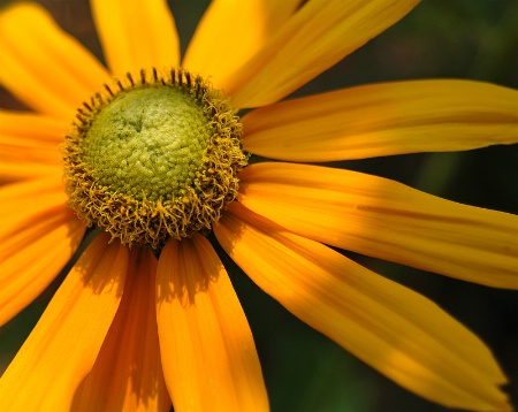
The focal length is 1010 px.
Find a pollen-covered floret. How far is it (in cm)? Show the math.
Pixel: (153, 157)
Edge pixels: (70, 205), (234, 113)
Span in the image = sqrt((234 - 70)^2 + (205 - 113)^2) = 188 px
Real span ≈ 2.0 cm
Depth = focal length * real span / span in the image = 1010 * 2.0 / 188 = 10.7 cm
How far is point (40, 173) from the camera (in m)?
0.119
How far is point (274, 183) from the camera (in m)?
0.110
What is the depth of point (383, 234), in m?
0.102
